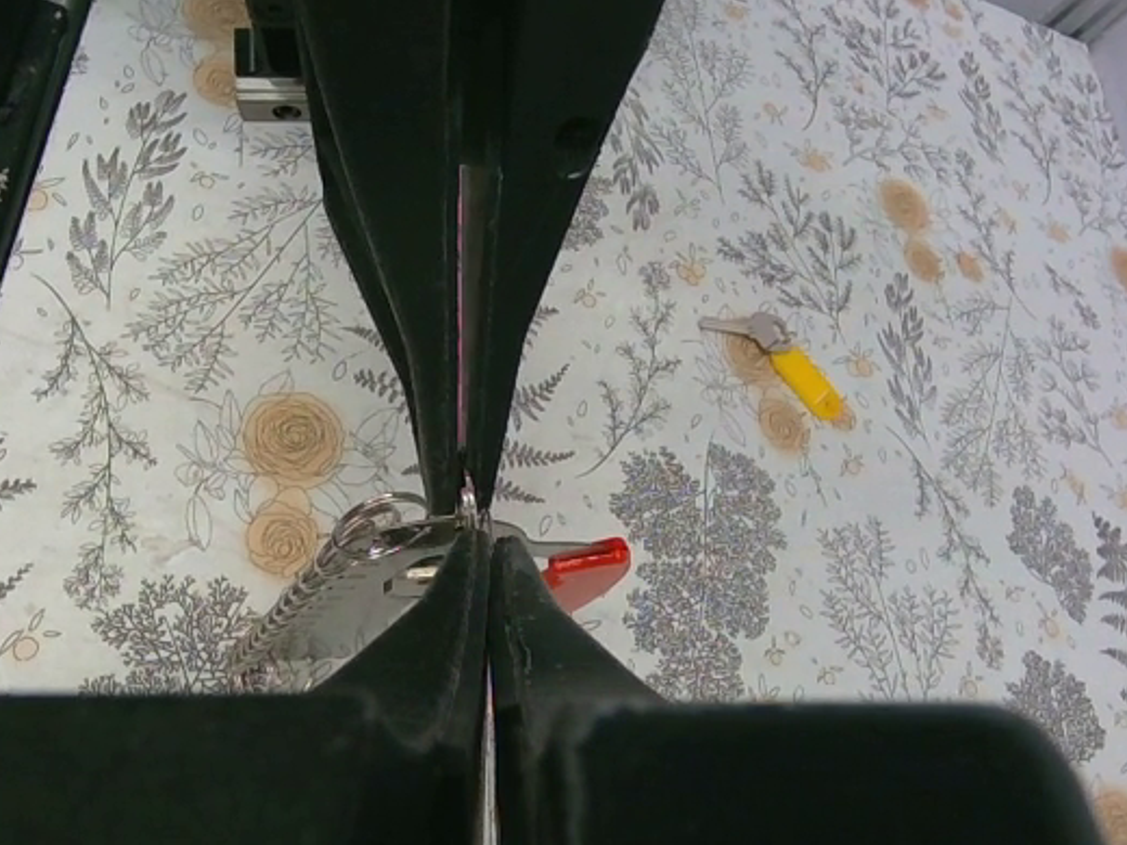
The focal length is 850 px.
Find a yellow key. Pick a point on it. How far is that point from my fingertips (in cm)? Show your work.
Where the fingertips would meet: pixel (491, 557), depth ~ 14.9 cm
Yellow key: pixel (794, 365), depth ~ 42.9 cm
Forward = object depth - fingertip depth = 42.9 - 14.9 = 28.0 cm
Right of the fingertips ~ 15.2 cm
Down from the fingertips ~ -6.2 cm
Straight-line distance = sqrt(forward**2 + right**2 + down**2) = sqrt(28.0**2 + 15.2**2 + (-6.2)**2) = 32.5 cm
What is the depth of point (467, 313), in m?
0.15
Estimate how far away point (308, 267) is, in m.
0.36
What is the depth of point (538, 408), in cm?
37.1
